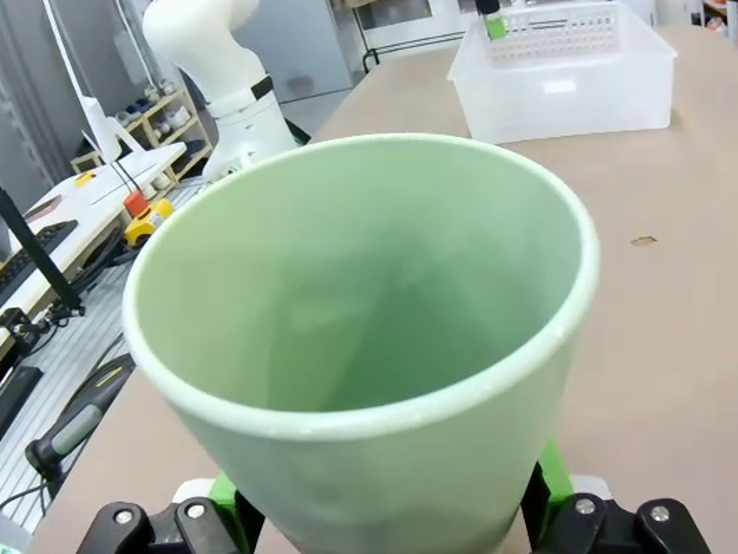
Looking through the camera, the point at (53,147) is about 250.0 centimetres away.
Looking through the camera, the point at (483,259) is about 11.8 centimetres away.
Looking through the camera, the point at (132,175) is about 104.3 centimetres away.
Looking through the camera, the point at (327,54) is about 360.7 centimetres away.
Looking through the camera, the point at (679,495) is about 16.8 centimetres away.
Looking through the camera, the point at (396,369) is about 15.0 centimetres away.
